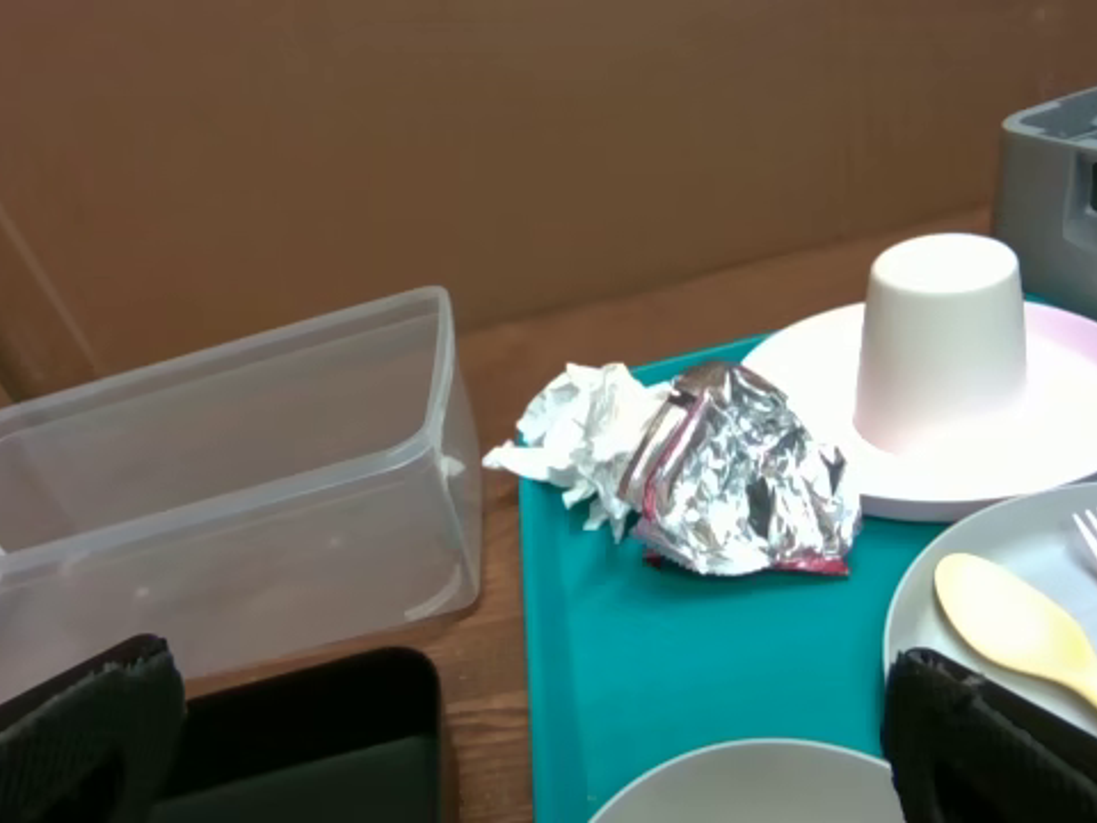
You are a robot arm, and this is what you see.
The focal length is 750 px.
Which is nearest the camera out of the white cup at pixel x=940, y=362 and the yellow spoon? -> yellow spoon
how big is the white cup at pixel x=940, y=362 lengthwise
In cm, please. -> 9.5
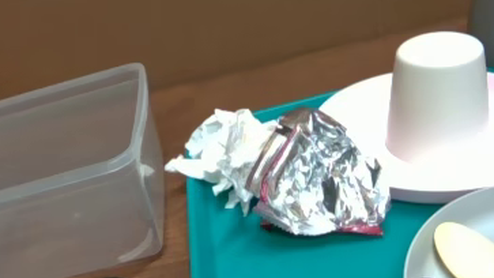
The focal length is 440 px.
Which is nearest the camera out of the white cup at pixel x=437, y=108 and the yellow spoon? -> yellow spoon
